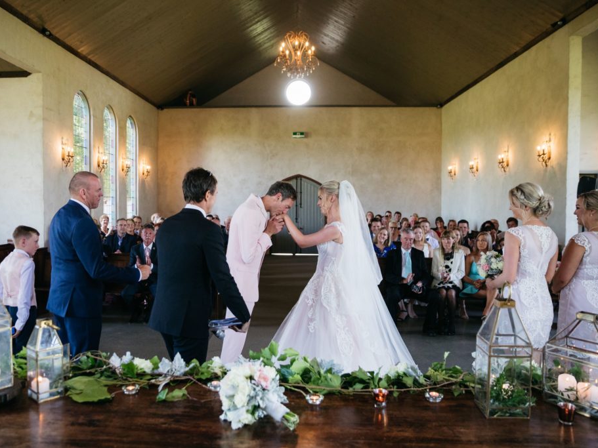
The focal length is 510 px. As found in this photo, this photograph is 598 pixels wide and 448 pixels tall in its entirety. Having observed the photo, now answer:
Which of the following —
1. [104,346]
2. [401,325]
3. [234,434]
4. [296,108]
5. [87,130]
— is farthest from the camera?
[296,108]

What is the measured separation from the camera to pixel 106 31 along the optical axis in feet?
31.8

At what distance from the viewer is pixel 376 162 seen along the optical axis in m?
16.2

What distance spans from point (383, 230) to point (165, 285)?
19.2ft

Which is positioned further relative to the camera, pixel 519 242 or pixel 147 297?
pixel 147 297

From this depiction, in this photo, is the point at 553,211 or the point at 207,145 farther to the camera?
the point at 207,145

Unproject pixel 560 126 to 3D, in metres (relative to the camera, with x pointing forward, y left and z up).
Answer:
(8.36, -4.28, 1.59)

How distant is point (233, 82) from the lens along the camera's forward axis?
16516mm

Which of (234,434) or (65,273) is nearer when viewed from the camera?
(234,434)

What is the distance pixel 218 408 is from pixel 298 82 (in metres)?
15.9

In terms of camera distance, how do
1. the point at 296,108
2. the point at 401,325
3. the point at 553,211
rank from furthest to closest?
the point at 296,108 > the point at 553,211 > the point at 401,325

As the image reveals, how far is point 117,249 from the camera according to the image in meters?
9.08

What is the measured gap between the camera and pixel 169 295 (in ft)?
8.83

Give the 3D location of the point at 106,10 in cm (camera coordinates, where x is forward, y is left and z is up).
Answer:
(883, 337, 373)

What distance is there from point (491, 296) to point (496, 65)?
7893 mm

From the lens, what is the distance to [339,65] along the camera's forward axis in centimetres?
1615

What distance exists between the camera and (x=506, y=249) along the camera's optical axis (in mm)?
3355

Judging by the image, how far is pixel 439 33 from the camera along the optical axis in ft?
34.1

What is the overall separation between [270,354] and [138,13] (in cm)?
918

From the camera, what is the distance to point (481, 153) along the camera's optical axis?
12.5 meters

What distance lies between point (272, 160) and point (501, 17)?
885 centimetres

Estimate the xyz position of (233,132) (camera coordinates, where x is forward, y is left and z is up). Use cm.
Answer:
(1620, 210, 292)

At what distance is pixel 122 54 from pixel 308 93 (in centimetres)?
717
